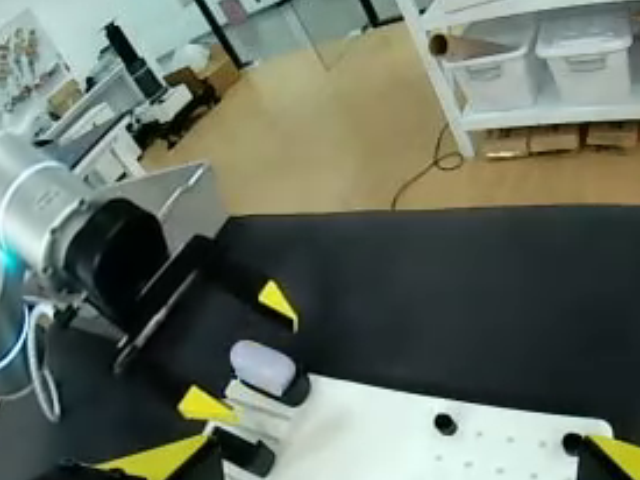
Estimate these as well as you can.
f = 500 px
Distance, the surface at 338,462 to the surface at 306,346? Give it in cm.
12.2 cm
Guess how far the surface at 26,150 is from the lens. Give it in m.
0.410 m
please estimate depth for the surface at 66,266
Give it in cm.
33.9 cm
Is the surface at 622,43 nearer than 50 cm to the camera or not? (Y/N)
N
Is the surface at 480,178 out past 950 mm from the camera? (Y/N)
Y
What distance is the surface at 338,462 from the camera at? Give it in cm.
30.0 cm
